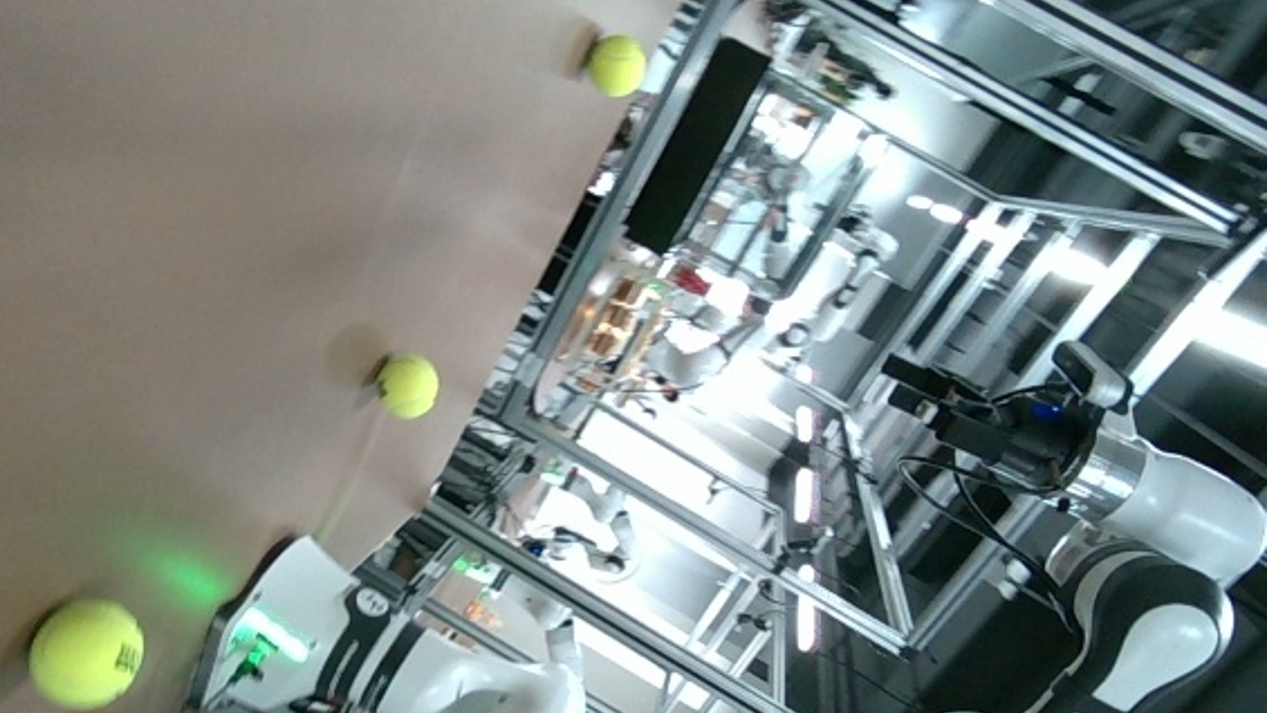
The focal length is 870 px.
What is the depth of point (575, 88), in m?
1.040
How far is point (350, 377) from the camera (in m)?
0.867
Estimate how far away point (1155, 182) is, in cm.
166.1
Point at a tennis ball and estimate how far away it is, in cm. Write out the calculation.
Position in the image: (88, 649)
Opposite edges: (86, 602), (86, 709)
Apparent span = 709 - 602 = 107 px
Real span ≈ 7.0 cm
Distance = focal length * real span / apparent span = 870 * 7.0 / 107 = 56.9 cm
